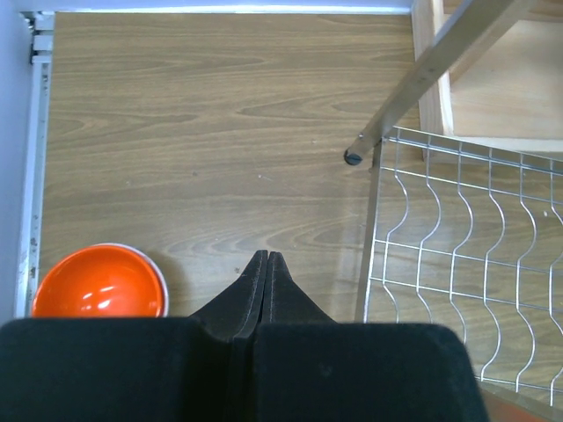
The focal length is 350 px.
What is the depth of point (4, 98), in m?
0.409
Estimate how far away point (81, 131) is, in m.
0.413
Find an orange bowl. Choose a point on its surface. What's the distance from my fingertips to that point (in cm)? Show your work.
Where the fingertips would meet: at (269, 258), depth: about 14.9 cm
Orange bowl: at (104, 280), depth: about 33.4 cm
Forward = object depth - fingertip depth = 33.4 - 14.9 = 18.5 cm
Right of the fingertips: about -16.9 cm
Down from the fingertips: about 4.5 cm
Total distance = sqrt(forward^2 + right^2 + down^2) = sqrt(18.5^2 + (-16.9)^2 + 4.5^2) = 25.5 cm
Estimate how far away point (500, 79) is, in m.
0.470
